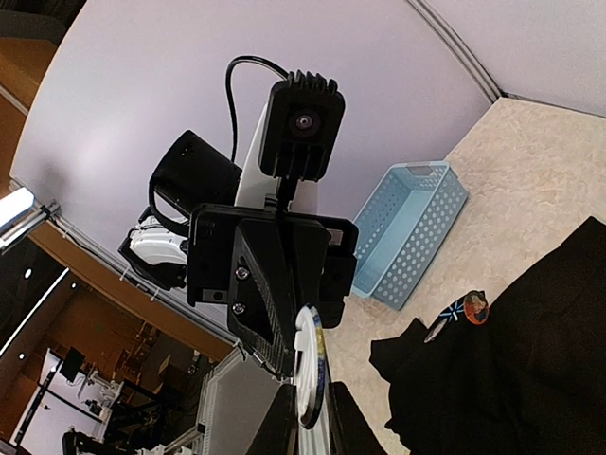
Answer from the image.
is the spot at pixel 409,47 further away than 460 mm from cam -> yes
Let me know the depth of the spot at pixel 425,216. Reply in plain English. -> The spot at pixel 425,216 appears at a camera distance of 536 mm.
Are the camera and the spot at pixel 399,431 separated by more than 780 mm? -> no
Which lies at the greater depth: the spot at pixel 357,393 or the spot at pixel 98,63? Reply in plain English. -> Seen from the camera, of the spot at pixel 357,393 and the spot at pixel 98,63 the further one is the spot at pixel 98,63.
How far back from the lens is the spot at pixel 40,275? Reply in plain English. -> The distance between the lens and the spot at pixel 40,275 is 3671 mm.
